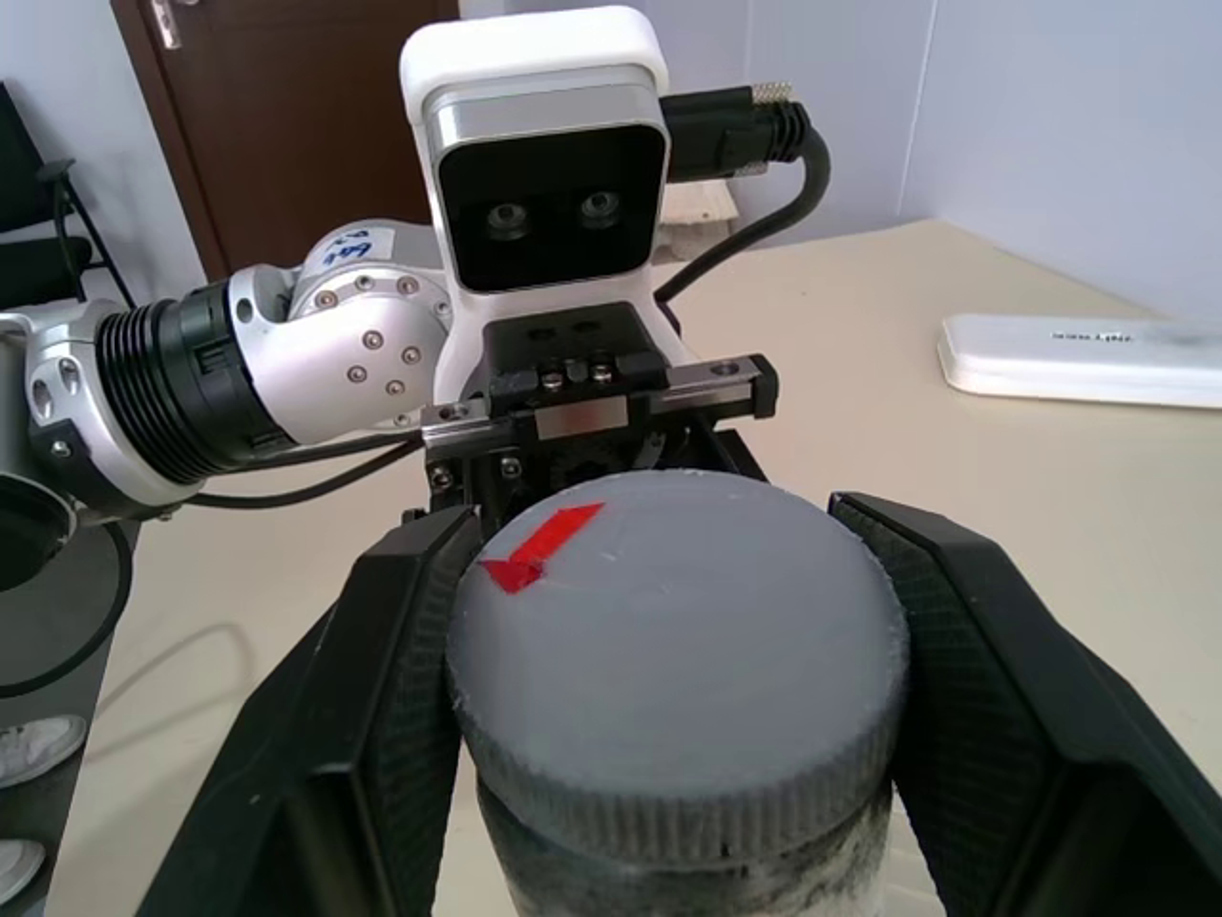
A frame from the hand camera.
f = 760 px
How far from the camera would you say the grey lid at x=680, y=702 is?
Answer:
69 mm.
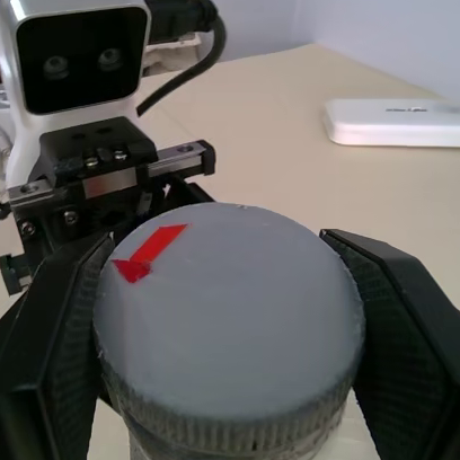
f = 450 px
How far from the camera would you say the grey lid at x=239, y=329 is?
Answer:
72 mm.
